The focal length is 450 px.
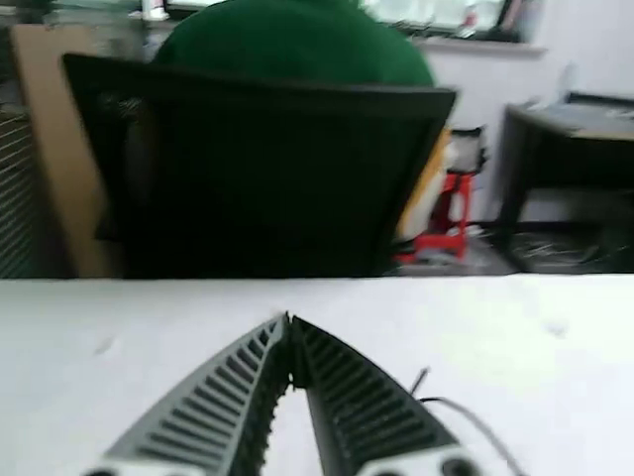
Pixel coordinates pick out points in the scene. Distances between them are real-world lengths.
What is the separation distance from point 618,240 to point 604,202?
233mm

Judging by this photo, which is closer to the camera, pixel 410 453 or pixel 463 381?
pixel 410 453

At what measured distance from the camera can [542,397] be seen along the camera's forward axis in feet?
1.251

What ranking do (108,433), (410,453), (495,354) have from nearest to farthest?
(410,453) < (108,433) < (495,354)

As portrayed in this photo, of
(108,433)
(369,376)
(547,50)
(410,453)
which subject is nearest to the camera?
(410,453)

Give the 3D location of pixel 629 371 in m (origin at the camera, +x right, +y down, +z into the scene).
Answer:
(0.300, 0.129, 0.419)

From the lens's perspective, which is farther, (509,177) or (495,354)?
(509,177)

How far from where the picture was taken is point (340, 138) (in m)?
0.472

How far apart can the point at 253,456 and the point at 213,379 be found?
0.018 metres

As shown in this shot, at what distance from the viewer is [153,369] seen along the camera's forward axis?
36.9 centimetres

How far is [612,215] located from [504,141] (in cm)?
64.8

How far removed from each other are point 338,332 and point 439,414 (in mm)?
113

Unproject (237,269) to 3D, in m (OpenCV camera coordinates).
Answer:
(-0.089, 0.047, 0.572)

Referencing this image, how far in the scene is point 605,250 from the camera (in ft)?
6.986

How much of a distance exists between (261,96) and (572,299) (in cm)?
41.1

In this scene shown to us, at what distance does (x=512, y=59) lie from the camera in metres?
2.017

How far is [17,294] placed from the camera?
438mm

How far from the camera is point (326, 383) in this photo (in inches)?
4.00

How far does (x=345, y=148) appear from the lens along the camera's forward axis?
1.578 feet

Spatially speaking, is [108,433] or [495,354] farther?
[495,354]

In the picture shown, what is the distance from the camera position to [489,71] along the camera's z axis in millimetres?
2034

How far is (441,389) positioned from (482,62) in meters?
1.973

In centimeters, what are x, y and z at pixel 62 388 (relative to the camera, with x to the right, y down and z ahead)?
(-18.7, 11.9, 34.6)
